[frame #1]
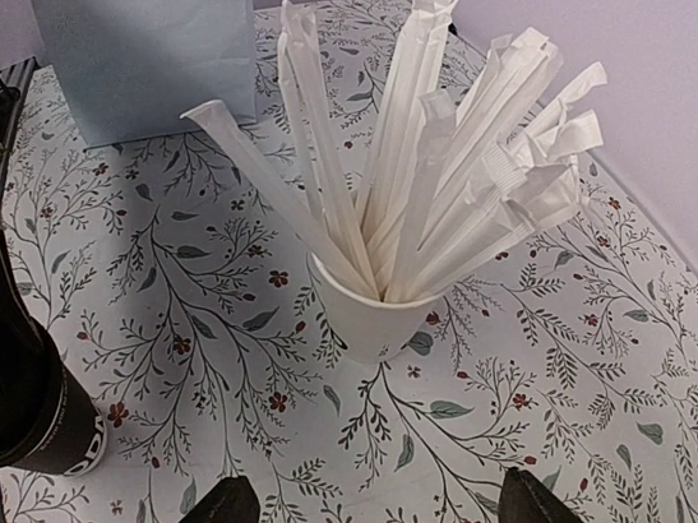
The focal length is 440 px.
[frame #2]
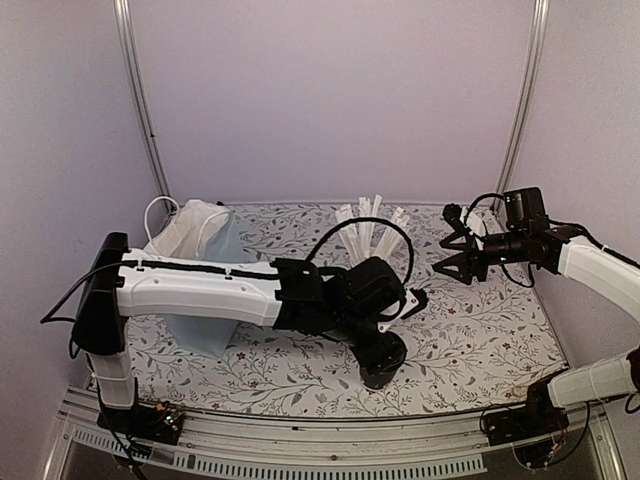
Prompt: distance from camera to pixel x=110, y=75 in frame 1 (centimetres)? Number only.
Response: 37.6

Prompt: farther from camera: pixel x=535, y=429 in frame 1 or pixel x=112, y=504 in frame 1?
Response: pixel x=535, y=429 in frame 1

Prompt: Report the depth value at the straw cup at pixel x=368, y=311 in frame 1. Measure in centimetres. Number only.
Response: 22.9

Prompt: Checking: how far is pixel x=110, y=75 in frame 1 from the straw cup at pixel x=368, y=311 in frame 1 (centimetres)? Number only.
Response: 36.8

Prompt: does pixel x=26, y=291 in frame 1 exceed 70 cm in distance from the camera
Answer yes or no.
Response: No

